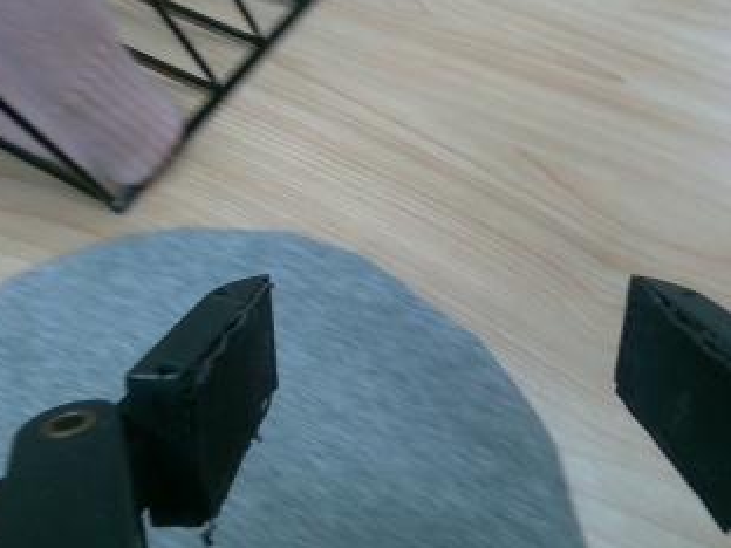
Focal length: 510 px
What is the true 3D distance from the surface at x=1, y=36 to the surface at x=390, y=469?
I get 16.2 cm.

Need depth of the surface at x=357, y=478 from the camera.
About 14.6 cm.

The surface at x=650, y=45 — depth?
21.8 cm from the camera.

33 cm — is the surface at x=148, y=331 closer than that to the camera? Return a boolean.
True

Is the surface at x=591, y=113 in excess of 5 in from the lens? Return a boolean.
True

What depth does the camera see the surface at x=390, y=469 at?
Close to 14.6 cm.

